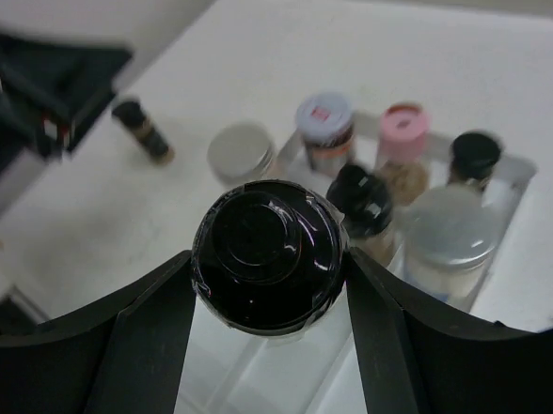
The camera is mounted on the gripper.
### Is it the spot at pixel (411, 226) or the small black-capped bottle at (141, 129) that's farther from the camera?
the small black-capped bottle at (141, 129)

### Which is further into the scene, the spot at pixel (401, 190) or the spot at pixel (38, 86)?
the spot at pixel (401, 190)

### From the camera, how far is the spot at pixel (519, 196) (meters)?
around 0.388 meters

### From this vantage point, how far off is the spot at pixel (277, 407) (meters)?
around 0.343 meters

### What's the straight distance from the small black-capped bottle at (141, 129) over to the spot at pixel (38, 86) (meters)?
around 0.250 meters

